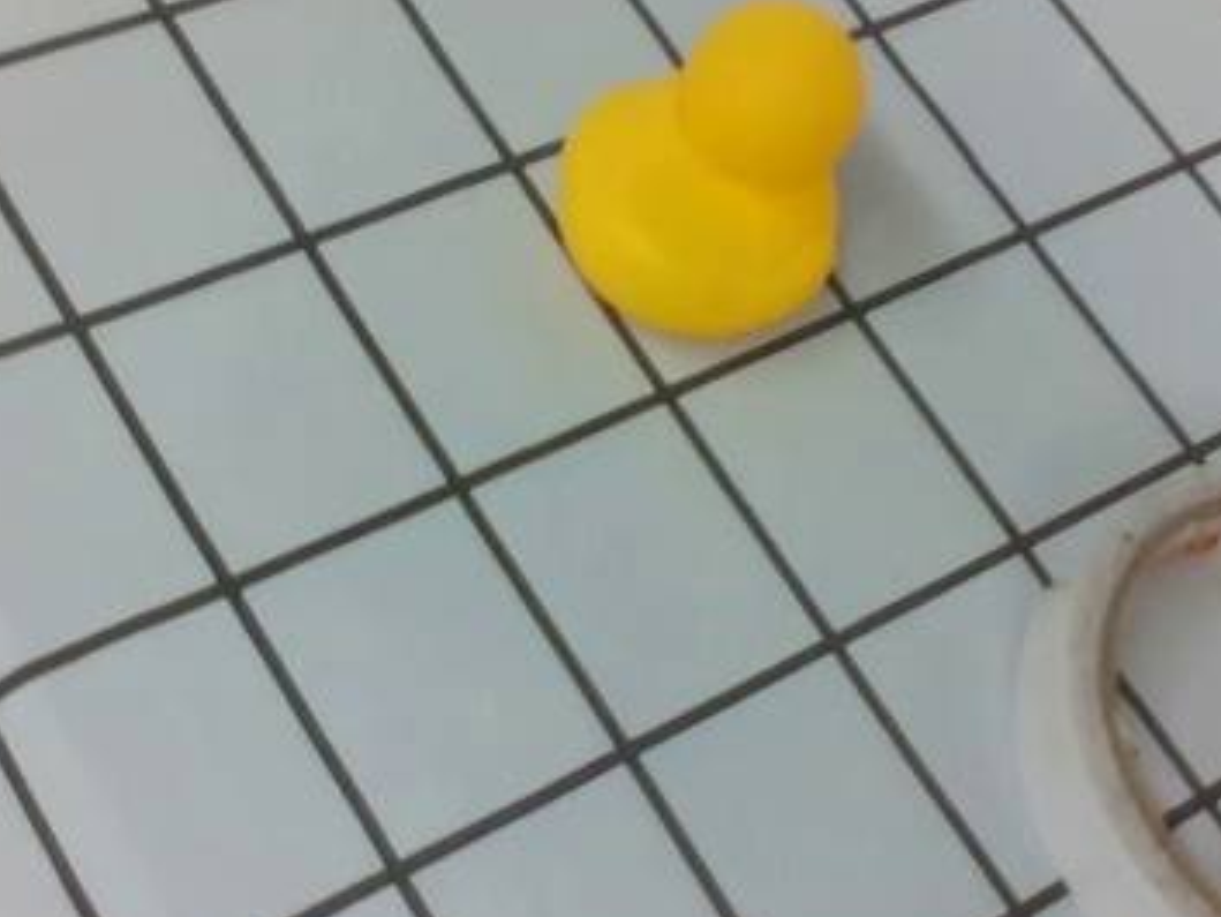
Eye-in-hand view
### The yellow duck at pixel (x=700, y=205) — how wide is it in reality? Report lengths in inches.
2.0

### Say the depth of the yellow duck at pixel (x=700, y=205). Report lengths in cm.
32.9

